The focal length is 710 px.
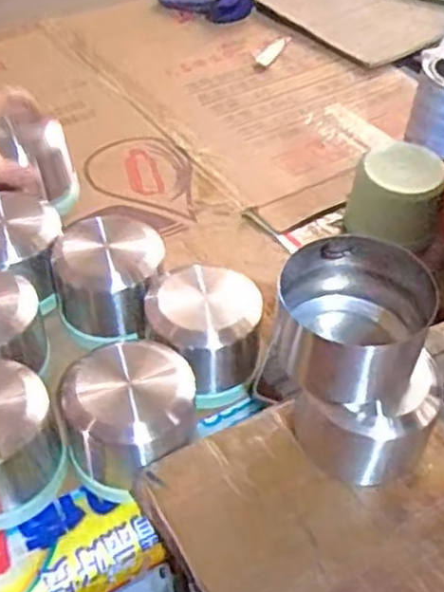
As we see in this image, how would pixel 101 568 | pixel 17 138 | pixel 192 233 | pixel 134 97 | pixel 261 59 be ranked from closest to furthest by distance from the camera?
pixel 101 568 < pixel 17 138 < pixel 192 233 < pixel 134 97 < pixel 261 59

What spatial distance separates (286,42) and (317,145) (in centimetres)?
24.7

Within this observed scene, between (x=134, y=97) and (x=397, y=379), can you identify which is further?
(x=134, y=97)

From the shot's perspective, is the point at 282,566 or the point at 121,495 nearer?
the point at 282,566

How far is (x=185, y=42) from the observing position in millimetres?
1040

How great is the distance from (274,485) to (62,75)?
2.118 ft

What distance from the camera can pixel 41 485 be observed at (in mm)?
545

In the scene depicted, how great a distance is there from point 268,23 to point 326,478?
2.624 feet

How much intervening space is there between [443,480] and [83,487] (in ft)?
0.91

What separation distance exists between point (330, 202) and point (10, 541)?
1.668 ft

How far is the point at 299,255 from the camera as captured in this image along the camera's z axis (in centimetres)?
50.1

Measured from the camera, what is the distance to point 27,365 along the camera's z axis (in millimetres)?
558

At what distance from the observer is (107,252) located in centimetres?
61.7

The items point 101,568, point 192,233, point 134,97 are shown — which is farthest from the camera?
point 134,97

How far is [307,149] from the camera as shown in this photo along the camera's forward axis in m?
0.91

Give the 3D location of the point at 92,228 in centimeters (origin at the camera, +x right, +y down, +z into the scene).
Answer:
(-11.6, -6.0, 63.6)

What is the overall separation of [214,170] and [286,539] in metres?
0.49

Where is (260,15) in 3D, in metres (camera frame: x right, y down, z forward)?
(0.059, -0.433, 1.103)

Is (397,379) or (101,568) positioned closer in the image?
(397,379)

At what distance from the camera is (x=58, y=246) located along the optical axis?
2.054ft

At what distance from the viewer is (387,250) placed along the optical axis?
51.6cm

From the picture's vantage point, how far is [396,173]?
0.75 metres

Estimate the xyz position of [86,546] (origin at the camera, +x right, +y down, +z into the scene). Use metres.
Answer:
(-0.101, 0.188, 0.530)
